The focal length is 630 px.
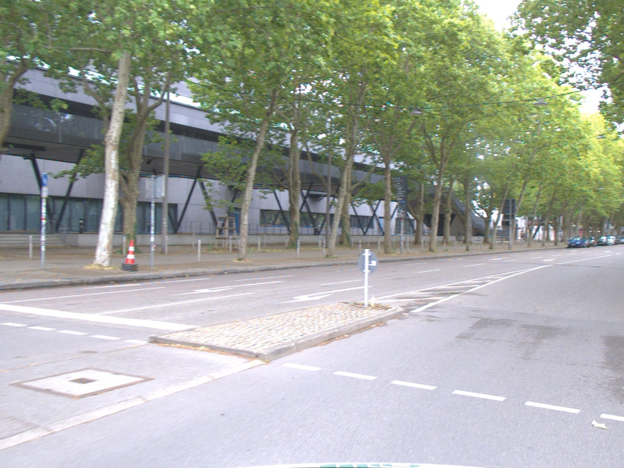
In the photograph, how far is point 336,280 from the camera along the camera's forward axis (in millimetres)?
19600

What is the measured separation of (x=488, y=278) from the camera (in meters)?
20.4

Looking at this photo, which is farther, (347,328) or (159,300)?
(159,300)

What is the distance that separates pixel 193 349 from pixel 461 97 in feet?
105

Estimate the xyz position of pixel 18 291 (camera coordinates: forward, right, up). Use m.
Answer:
(16.17, -7.39, -1.38)

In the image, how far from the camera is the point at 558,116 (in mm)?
57149

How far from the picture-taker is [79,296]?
1457 centimetres

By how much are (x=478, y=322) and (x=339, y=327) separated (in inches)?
118

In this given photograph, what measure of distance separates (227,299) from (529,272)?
552 inches

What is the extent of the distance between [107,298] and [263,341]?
734 cm

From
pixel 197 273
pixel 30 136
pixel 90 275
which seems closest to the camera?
pixel 90 275

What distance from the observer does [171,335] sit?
8.24m

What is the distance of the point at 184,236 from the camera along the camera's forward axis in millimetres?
49090

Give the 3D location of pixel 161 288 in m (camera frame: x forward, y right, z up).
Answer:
(16.65, -3.93, -1.36)

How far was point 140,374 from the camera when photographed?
6.34m

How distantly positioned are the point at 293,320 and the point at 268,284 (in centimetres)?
808

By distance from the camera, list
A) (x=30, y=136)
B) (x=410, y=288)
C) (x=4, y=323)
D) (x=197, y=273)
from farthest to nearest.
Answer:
1. (x=30, y=136)
2. (x=197, y=273)
3. (x=410, y=288)
4. (x=4, y=323)

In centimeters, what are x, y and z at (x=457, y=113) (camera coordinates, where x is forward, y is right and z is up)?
(3974, 925, 731)

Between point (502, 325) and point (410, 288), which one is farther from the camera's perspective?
point (410, 288)

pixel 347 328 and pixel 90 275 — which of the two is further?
pixel 90 275

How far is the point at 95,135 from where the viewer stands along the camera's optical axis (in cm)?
3660

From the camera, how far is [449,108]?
35.2 metres

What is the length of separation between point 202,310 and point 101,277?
27.3ft
